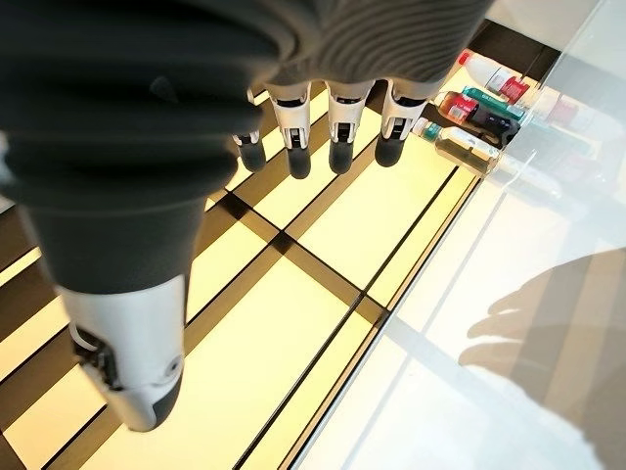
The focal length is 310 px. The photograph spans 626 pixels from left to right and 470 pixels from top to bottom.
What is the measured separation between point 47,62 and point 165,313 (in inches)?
1.82

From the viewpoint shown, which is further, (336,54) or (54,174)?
(336,54)

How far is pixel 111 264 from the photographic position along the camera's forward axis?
56mm

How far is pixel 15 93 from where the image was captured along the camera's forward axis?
0.143ft

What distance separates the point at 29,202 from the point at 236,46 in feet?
0.14

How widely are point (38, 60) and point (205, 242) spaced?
676mm

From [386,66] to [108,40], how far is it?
66 mm

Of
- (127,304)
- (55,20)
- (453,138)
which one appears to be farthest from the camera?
(453,138)

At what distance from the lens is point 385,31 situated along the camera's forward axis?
7.0cm

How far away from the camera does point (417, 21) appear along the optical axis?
0.07m

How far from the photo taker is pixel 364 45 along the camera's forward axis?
0.07m

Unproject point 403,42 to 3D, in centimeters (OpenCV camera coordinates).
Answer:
(2.5, -4.9, 7.4)

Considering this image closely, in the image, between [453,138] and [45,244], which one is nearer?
[45,244]

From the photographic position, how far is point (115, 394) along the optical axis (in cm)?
6.7

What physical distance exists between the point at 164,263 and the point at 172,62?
3.5 cm

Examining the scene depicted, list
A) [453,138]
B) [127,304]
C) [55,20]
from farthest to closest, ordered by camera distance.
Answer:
[453,138]
[127,304]
[55,20]

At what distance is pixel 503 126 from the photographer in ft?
2.22

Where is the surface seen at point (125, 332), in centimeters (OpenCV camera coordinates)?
(-3.5, 1.7, 6.2)

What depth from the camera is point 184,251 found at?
0.208 ft

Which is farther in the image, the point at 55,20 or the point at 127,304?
the point at 127,304

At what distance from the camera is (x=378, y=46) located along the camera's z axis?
7.4 centimetres

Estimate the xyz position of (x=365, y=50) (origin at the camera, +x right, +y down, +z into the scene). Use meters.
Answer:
(0.016, -0.048, 0.075)
